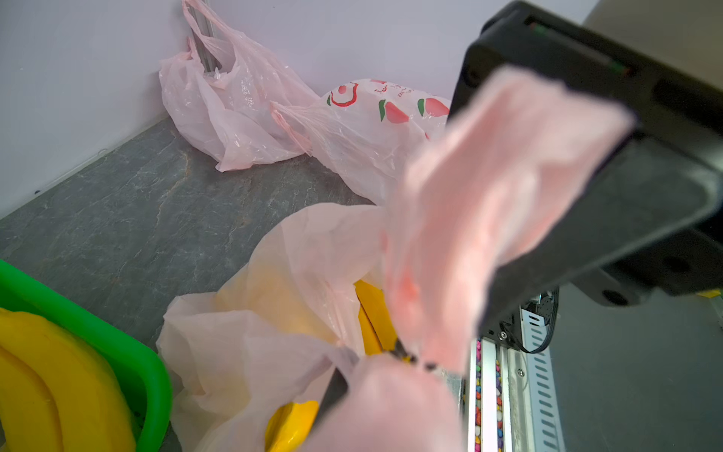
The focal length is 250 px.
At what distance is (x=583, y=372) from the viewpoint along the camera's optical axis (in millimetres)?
376

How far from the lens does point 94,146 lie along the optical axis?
489 millimetres

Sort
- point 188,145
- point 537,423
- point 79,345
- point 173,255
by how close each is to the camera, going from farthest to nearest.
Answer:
point 188,145, point 173,255, point 537,423, point 79,345

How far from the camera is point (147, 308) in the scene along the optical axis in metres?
0.343

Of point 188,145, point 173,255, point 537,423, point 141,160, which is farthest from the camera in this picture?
point 188,145

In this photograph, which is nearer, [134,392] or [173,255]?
[134,392]

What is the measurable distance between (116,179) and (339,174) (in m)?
0.394

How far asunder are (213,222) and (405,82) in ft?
1.576

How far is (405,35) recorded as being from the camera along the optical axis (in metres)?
0.511

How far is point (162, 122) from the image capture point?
1.825ft

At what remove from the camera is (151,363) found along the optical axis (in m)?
0.233

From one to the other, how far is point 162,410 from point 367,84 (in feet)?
1.603

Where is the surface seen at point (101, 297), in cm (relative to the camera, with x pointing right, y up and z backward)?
(-34.4, -8.8, -34.2)

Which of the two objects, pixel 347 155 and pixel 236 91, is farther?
pixel 236 91

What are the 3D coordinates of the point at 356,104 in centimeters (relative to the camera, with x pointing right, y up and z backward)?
(-0.8, 20.1, -44.7)

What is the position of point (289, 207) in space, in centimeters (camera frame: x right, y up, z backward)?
(-13.4, 3.4, -48.0)

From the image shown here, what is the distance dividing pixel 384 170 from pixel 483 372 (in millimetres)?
328

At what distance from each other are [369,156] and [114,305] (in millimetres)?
417

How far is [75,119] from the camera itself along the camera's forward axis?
1.483 ft

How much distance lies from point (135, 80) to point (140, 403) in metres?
0.574

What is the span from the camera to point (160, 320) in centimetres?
33.8

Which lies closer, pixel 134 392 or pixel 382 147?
pixel 134 392

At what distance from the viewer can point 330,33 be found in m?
0.548
